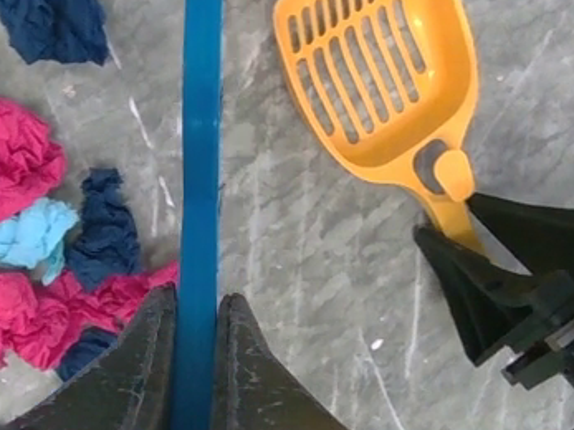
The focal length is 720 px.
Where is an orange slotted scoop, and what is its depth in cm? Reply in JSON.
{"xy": [374, 43], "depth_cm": 38.0}
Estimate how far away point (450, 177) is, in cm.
39.0
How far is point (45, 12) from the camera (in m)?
0.30
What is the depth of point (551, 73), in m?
0.43
